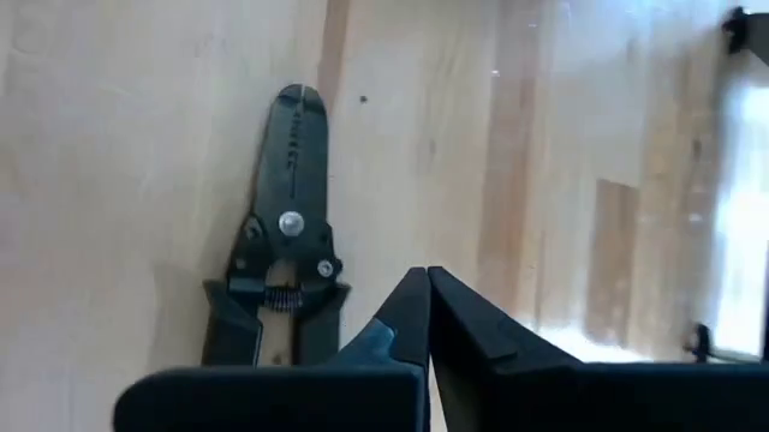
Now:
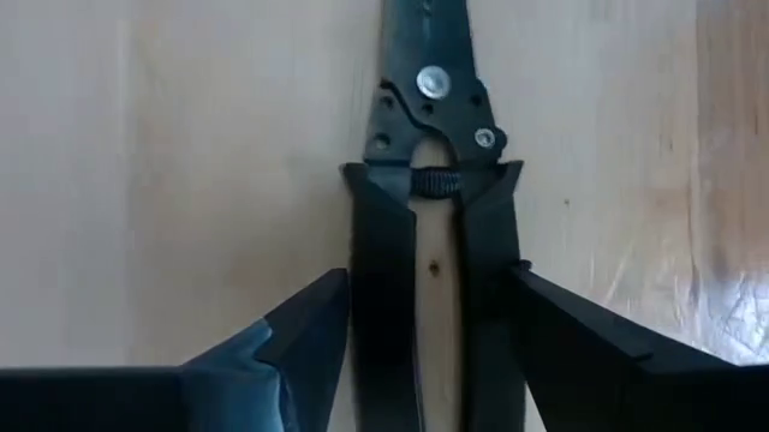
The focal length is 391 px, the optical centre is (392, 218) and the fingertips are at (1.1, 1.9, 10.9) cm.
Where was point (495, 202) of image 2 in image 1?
[326, 318]
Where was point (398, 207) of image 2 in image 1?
[250, 318]
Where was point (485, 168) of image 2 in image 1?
[323, 289]
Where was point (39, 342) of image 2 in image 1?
out of view
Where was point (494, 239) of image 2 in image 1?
[325, 344]
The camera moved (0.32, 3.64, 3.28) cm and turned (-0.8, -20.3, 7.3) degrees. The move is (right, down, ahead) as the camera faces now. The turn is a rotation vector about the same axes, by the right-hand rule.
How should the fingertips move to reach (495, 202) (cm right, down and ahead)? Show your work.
Same point in image 1: (326, 318)
Lens distortion: small
Corrected for the turn = (326, 318) rotated by (0.8, 20.3, -7.3) degrees = (479, 312)
Parallax in y = 312 - 202 = 110 px
Pixels from centre = 312 - 218 = 94 px
Depth = (focal length × move down - pixels from centre × move ahead) / parallax = (391 × 3.64 - 94 × 3.28) / 110 = (1423.24 - 308.32) / 110 = 1114.92 / 110 = 10.1 cm
Right of the camera = (x - centre x) × depth / focal length = (495 - 392) × 10.1 / 391 = 2.7 cm
Down from the camera = (y - centre y) × depth / focal length = (202 - 218) × 10.1 / 391 = -0.4 cm
Offset = (right, down, depth) - fingertips = (2.7, -0.4, 10.1) - (1.1, 1.9, 10.9) = (1.6, -2.3, -0.8) cm
Between the fingers? no
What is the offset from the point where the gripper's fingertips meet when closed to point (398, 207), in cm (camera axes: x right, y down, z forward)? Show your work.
Same point in image 1: (250, 318)
Lens distortion: small
Corrected for the turn = (250, 318) rotated by (0.8, 20.3, -7.3) degrees = (407, 315)
Parallax in y = 315 - 207 = 108 px
Pixels from centre = 315 - 218 = 97 px
Depth = (focal length × move down - pixels from centre × move ahead) / parallax = (391 × 3.64 - 97 × 3.28) / 108 = (1423.24 - 318.16) / 108 = 1105.08 / 108 = 10.2 cm
Right of the camera = (x - centre x) × depth / focal length = (398 - 392) × 10.2 / 391 = 0.2 cm
Down from the camera = (y - centre y) × depth / focal length = (207 - 218) × 10.2 / 391 = -0.3 cm
Offset = (right, down, depth) - fingertips = (0.2, -0.3, 10.2) - (1.1, 1.9, 10.9) = (-0.9, -2.2, -0.7) cm
Between the fingers? no
